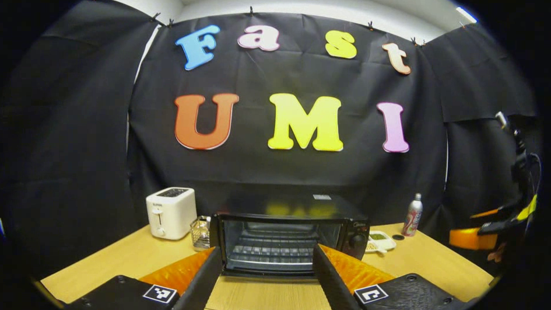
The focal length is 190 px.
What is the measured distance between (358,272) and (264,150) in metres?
0.679

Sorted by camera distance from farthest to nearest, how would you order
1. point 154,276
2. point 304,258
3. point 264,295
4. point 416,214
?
point 416,214 > point 304,258 > point 264,295 > point 154,276

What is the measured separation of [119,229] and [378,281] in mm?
971

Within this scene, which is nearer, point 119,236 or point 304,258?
point 304,258

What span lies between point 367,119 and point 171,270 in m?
0.884

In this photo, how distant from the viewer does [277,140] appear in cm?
75.5

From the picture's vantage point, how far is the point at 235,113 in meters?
0.764

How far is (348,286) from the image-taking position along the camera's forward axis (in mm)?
70

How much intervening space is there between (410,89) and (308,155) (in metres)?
0.744

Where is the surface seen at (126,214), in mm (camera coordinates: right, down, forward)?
(-699, 298, 623)

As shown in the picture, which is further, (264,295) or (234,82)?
(234,82)

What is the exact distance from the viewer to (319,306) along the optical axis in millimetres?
229

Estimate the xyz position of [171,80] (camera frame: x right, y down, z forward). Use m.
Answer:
(-0.511, -0.436, 0.755)

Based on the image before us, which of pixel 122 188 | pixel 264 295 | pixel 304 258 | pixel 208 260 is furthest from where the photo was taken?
pixel 122 188

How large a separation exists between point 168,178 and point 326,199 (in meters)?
0.659

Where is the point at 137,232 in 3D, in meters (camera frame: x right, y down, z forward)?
(-0.458, 0.279, 0.437)

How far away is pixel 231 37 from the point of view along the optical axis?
2.603 feet

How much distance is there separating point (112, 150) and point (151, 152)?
0.655 feet

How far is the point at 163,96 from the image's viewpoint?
0.743 m

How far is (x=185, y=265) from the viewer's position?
0.092 m

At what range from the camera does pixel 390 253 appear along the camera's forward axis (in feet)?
1.286

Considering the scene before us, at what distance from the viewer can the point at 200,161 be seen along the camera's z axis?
729 millimetres
